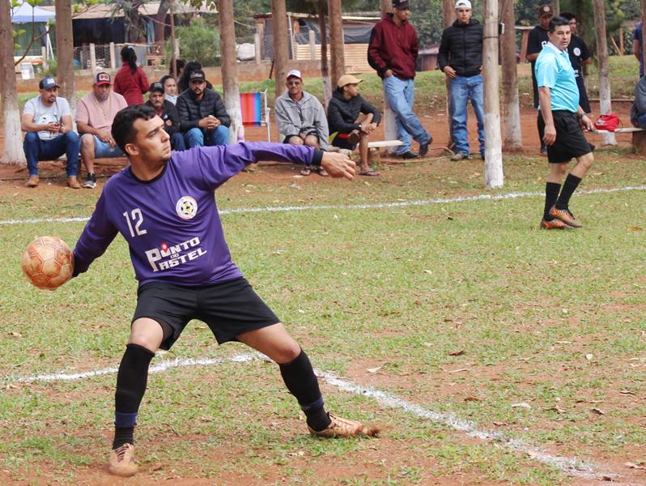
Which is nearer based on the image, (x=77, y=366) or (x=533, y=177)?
(x=77, y=366)

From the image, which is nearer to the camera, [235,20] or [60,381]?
[60,381]

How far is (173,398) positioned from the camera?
597cm

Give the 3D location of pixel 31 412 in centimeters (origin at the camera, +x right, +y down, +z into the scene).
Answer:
(-158, 92, 579)

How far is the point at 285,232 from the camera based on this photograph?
37.6ft

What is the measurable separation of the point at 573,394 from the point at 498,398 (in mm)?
414

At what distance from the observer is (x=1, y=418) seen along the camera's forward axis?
5.71m

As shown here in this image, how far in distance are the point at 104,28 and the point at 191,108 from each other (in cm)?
4091

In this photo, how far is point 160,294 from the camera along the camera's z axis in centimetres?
496

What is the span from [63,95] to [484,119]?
277 inches

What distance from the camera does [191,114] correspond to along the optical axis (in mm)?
15266

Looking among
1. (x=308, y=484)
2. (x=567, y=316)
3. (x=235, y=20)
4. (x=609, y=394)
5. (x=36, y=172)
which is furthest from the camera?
(x=235, y=20)

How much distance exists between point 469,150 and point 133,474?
13.8 meters

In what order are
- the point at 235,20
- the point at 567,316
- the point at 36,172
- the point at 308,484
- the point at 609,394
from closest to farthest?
1. the point at 308,484
2. the point at 609,394
3. the point at 567,316
4. the point at 36,172
5. the point at 235,20

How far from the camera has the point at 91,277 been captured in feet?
30.5

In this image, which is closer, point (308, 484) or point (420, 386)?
point (308, 484)

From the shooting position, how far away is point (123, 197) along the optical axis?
16.6 feet

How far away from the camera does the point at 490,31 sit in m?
14.3

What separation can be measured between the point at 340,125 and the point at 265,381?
9875 mm

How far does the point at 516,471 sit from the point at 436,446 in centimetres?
48

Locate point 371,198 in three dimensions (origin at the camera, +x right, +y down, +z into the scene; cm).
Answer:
(64, -60, 1413)

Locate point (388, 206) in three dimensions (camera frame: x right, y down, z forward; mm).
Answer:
(828, -462, 13359)

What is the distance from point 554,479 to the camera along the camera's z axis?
15.1 ft
